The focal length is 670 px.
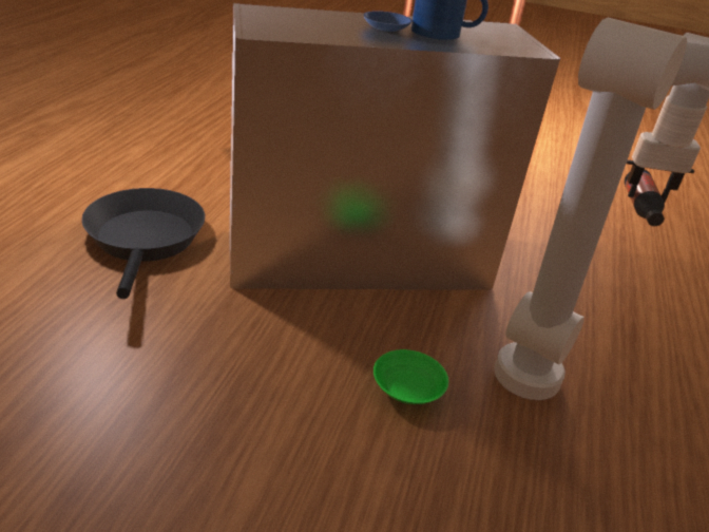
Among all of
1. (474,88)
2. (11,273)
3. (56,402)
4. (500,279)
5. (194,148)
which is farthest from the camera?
(194,148)

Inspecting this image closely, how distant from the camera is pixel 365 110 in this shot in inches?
42.71

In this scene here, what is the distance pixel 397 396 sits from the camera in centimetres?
105.9

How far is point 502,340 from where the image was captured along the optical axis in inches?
47.88

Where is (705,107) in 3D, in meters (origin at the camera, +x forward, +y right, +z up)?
(1.234, 0.632, 0.286)

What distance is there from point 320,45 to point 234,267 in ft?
1.402

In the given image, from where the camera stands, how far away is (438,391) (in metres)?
1.066

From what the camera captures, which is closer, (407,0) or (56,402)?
(56,402)

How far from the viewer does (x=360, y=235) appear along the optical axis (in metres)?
1.222

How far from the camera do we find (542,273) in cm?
100.2

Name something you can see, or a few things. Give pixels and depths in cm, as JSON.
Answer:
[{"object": "bowl", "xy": [387, 18], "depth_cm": 115.1}, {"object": "bottle", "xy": [647, 200], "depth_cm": 132.8}, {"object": "pan", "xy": [142, 227], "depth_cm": 137.2}]

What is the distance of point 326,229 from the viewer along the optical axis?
3.946 ft

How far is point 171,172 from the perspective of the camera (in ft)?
5.224

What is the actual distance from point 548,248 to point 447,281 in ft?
1.161

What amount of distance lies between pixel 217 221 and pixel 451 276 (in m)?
0.512

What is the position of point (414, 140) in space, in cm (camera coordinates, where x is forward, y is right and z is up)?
(113.0, 10.0, 21.0)

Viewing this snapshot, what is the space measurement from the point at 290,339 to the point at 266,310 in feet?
0.286

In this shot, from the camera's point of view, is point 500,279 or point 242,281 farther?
point 500,279
